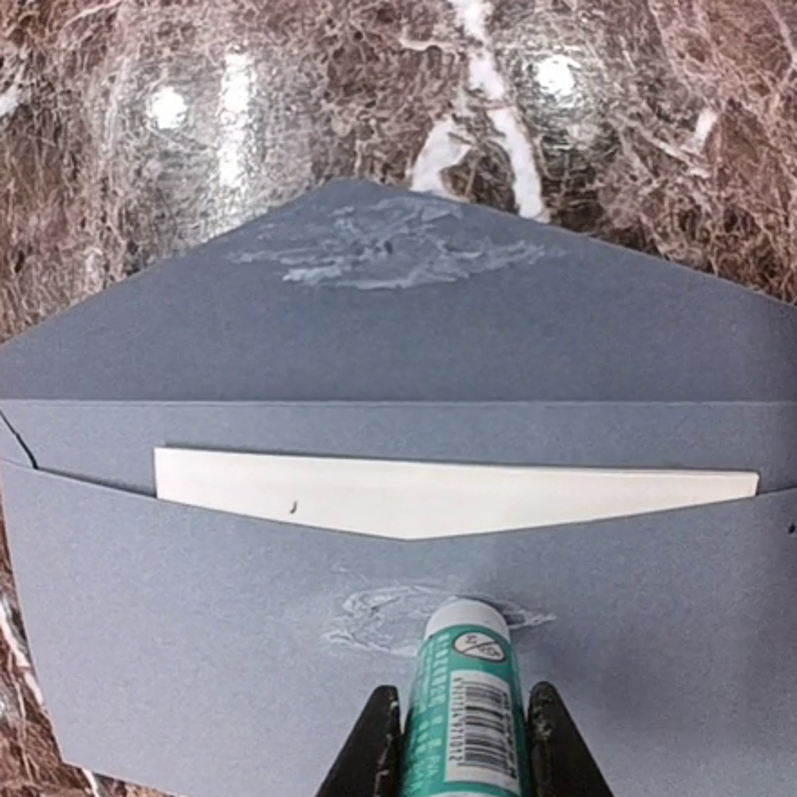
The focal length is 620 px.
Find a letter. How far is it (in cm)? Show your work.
Position in the image: (443, 492)
Endpoints: (453, 536), (456, 466)
Size in the image = sqrt((456 - 453)^2 + (536 - 466)^2) = 70 px
Physical size: about 1.4 cm
Distance = focal length * physical size / size in the image = 620 * 1.4 / 70 = 12.4 cm
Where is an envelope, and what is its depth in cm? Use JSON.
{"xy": [262, 647], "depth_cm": 12.7}
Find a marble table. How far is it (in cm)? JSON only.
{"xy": [712, 141], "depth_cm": 11.3}
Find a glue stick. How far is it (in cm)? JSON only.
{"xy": [461, 667], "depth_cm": 9.4}
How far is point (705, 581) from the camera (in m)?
0.120
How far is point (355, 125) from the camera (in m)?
0.118
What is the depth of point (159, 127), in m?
0.120
